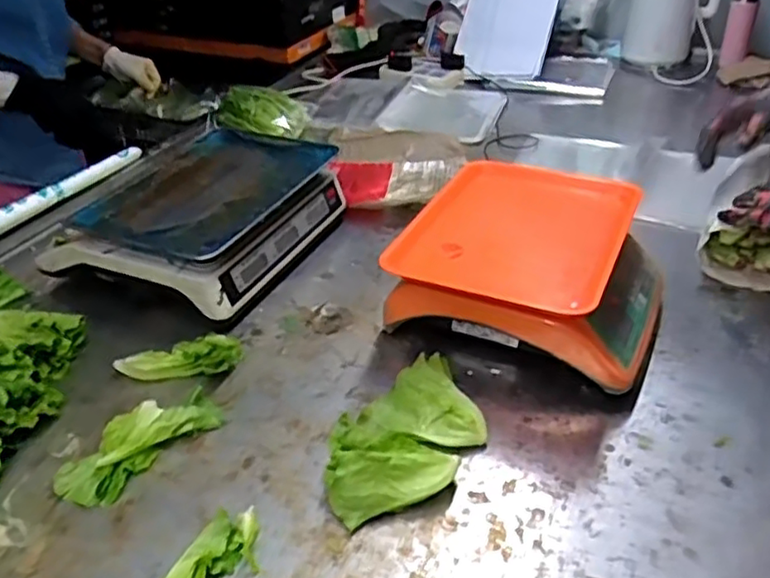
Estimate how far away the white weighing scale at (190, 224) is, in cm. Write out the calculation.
Edge pixels: (36, 265), (336, 148)
Real size ≈ 46.5 cm
Size in the image = sqrt((336 - 36)^2 + (265 - 148)^2) = 322 px
Focal length ≈ 670 px
Distance = focal length * real size / size in the image = 670 * 46.5 / 322 = 96.8 cm
